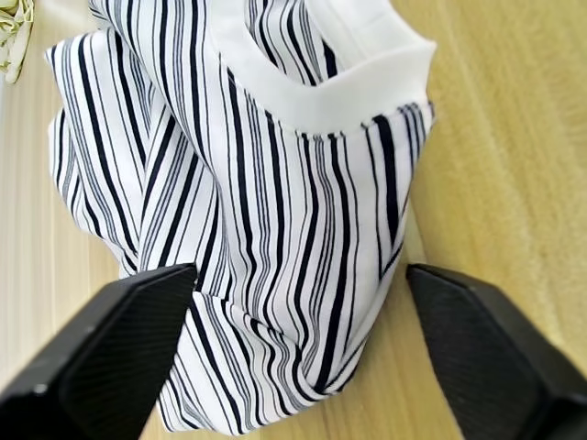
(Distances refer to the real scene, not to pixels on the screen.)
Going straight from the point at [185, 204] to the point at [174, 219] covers 0.009 meters.
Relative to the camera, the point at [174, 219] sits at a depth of 0.141 meters.
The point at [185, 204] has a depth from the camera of 0.140 meters.
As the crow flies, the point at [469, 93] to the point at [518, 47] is 0.018 meters.
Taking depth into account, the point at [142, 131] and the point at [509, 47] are 0.181 meters apart.
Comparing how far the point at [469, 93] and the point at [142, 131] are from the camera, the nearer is the point at [469, 93].
